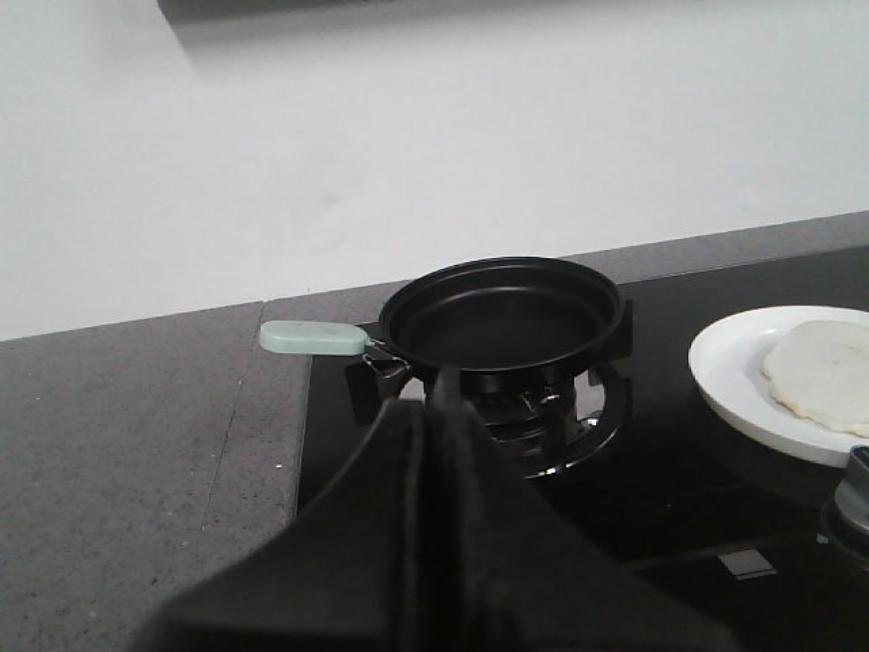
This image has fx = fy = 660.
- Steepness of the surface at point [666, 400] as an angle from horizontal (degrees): 0
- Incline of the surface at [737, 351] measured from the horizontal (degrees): 22
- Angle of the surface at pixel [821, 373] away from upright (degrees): 77
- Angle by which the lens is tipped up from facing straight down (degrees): 62
